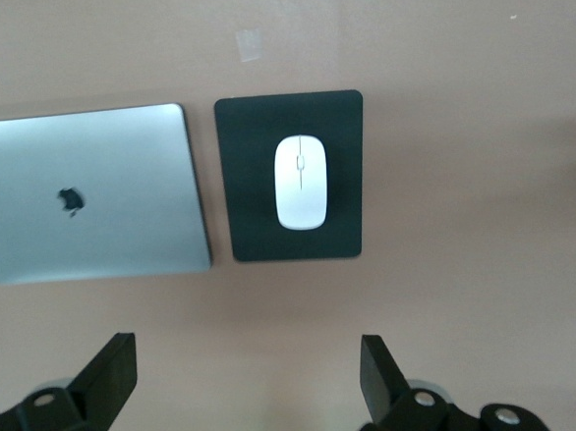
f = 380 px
Relative to the gripper's current aim, how far over and up or down is the closed laptop at (84, 195)?
A) 0.219 metres to the left, 0.041 metres down
B) 0.219 metres to the right, 0.041 metres down
C) 0.219 metres to the left, 0.041 metres up
D) 0.219 metres to the right, 0.041 metres up
-> C
Along the approach direction, how far must the gripper still advance to reach the closed laptop at (84, 195)?
A) 0.513 metres
B) 0.298 metres
-> B
